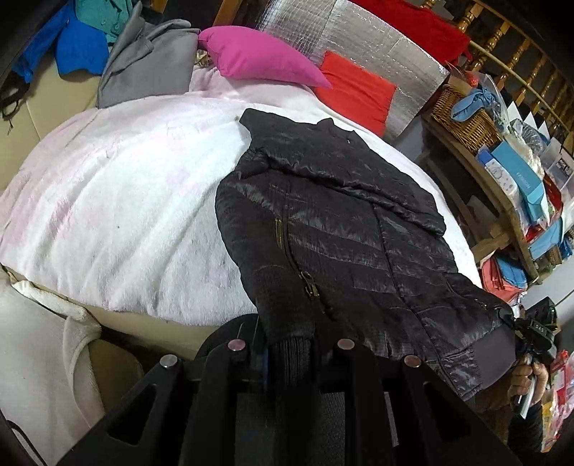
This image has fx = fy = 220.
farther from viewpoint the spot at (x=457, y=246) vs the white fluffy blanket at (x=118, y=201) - The spot at (x=457, y=246).
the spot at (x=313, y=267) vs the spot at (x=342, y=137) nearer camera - The spot at (x=313, y=267).
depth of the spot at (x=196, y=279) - 203 mm.
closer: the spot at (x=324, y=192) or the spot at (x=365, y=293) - The spot at (x=365, y=293).
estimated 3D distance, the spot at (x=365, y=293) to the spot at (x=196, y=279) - 186 mm.
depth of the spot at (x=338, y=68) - 758 mm.
